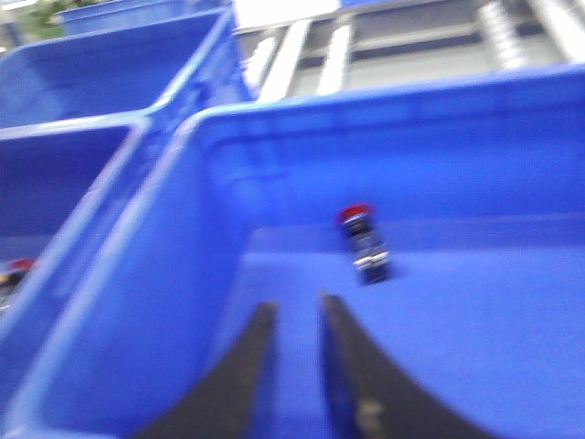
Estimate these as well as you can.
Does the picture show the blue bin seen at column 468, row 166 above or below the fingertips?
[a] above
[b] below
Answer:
a
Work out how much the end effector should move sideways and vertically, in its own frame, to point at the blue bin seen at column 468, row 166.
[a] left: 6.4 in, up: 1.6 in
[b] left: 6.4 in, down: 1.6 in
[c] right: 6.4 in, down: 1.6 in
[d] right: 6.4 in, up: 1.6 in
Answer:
c
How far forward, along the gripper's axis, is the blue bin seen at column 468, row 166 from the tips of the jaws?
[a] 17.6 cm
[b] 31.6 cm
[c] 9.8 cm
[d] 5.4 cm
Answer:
b
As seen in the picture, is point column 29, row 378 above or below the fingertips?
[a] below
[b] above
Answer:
a
